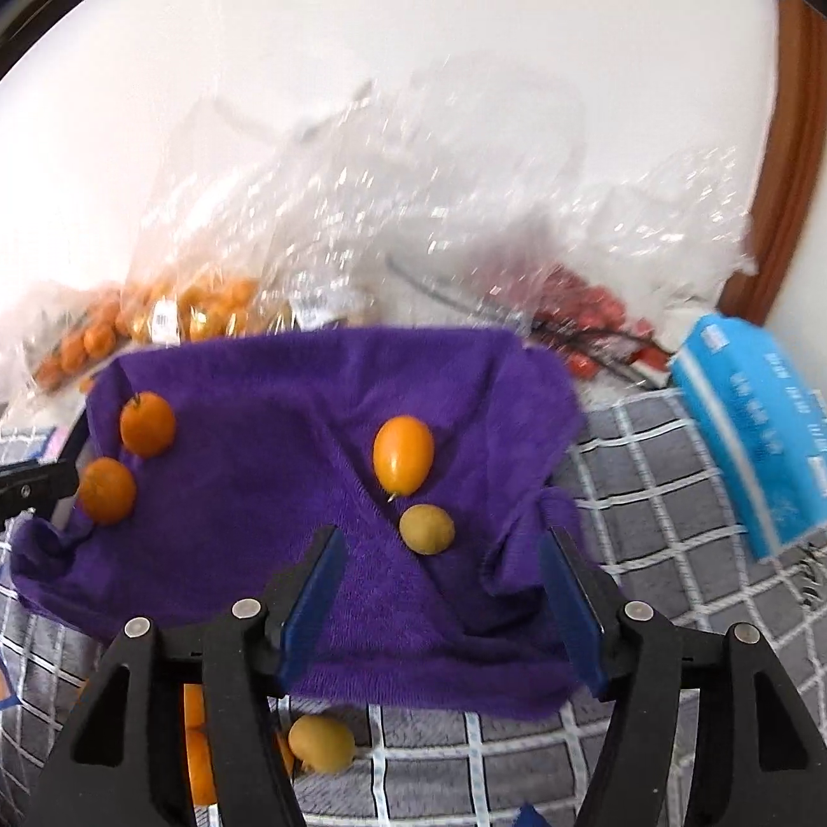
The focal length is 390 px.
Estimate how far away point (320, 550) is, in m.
0.094
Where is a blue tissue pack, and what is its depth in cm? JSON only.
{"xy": [766, 433], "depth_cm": 16.4}
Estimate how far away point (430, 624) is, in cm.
15.8
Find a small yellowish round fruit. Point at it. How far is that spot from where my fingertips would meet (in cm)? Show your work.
Where the fingertips would meet: pixel (447, 541), depth ~ 12.9 cm
Small yellowish round fruit: pixel (427, 528), depth ~ 17.4 cm
Ahead = object depth - fingertip depth = 17.4 - 12.9 = 4.5 cm
Right of the fingertips ~ -0.8 cm
Down from the fingertips ~ 0.7 cm
Distance = sqrt(ahead**2 + right**2 + down**2) = sqrt(4.5**2 + (-0.8)**2 + 0.7**2) = 4.6 cm
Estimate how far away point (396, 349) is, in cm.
24.4
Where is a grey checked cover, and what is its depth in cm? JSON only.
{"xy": [690, 509], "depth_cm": 18.9}
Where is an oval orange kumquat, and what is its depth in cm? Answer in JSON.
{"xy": [404, 455], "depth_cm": 19.2}
